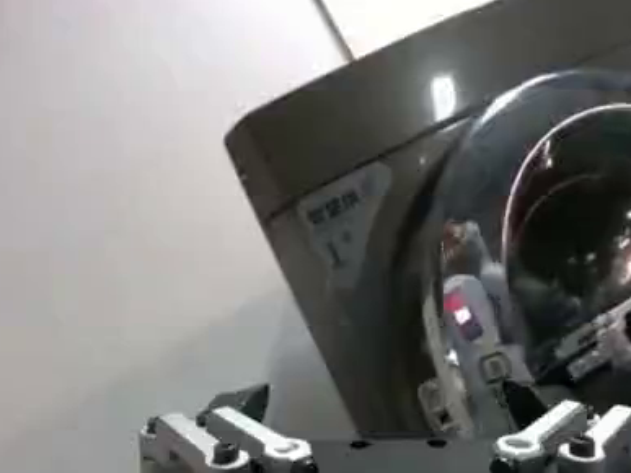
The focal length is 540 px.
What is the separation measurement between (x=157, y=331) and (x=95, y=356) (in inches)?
5.53

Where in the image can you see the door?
(626, 287)

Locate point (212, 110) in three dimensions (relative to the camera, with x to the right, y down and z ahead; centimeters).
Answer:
(-24.8, -30.9, 137.4)

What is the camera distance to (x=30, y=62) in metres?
1.433

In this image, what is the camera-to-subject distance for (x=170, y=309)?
123.5cm

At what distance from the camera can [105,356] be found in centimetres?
120.9

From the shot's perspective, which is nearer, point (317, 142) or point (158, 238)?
point (317, 142)

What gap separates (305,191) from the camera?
63.6cm

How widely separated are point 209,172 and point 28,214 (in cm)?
42.4

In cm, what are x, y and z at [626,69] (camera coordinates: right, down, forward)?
(41.3, -22.2, 68.7)

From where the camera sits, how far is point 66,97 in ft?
4.593

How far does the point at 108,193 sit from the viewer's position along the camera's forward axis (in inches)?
51.97

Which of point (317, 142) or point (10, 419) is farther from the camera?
point (10, 419)

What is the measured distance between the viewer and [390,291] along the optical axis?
606 mm

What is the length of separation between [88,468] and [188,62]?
3.192 feet

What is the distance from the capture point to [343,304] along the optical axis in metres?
0.605

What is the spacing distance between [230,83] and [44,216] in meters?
0.539
